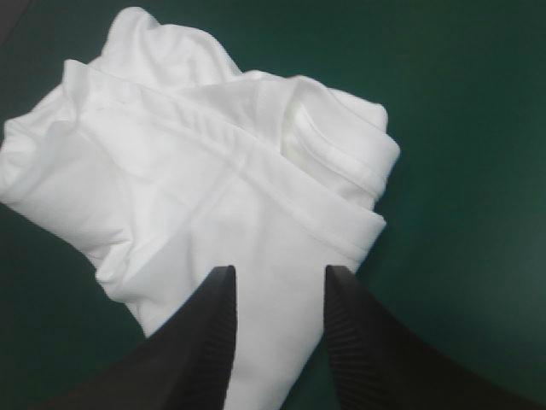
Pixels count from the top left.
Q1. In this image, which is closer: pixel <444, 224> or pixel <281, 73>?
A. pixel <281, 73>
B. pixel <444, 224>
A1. B.

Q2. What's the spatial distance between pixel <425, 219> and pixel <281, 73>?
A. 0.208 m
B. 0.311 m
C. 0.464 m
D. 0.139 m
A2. D.

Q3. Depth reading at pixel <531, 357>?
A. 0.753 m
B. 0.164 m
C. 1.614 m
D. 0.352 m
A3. B.

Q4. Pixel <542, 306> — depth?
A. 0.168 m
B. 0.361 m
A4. A.

